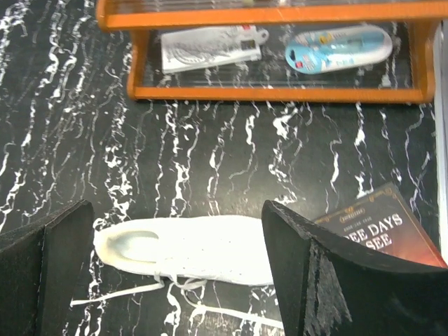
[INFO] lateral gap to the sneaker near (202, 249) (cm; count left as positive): -2.5
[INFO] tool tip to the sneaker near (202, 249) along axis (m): 0.096
